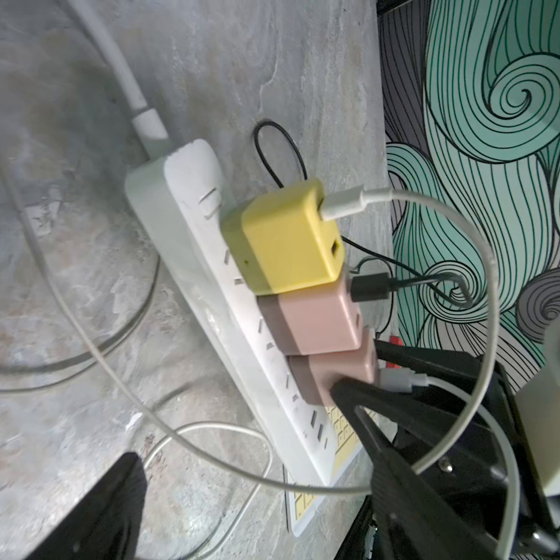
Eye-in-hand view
(1) Seen from the camera, does reaching the white power strip located at (173, 189) from its right put the hand between the yellow adapter located at (285, 248) and the white power strip located at (173, 189)?
Solution: yes
(2) If a robot correctly reported which side of the white power strip located at (173, 189) the yellow adapter located at (285, 248) is on, what did it report, left or right?
Solution: right
